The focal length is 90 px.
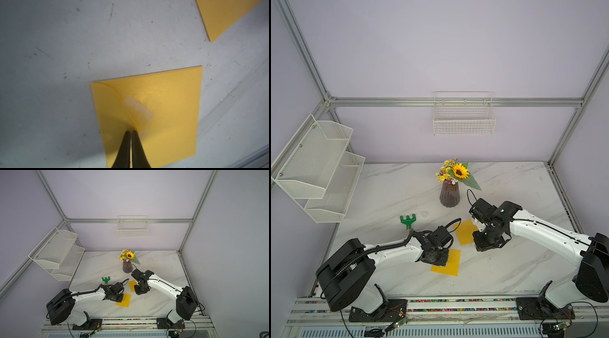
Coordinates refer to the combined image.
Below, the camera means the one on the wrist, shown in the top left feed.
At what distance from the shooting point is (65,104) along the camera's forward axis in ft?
0.240

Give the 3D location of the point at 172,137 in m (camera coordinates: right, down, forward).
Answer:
(0.044, 0.055, 0.103)

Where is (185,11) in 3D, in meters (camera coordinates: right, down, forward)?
(0.042, -0.052, 0.073)

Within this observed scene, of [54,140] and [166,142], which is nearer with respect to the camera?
[54,140]

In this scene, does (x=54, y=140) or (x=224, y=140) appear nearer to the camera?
(x=54, y=140)

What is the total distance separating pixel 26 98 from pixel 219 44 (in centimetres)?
16.3

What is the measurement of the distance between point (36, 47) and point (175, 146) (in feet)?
0.494

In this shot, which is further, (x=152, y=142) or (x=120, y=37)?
(x=152, y=142)

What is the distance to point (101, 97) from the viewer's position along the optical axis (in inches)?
3.04

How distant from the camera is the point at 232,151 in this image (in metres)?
0.132

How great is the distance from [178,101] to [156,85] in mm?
29

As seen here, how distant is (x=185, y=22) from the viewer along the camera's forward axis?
0.076 m

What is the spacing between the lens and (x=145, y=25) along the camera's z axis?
0.071 meters

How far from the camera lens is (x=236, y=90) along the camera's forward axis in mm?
105

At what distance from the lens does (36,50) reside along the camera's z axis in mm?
61

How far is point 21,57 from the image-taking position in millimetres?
61
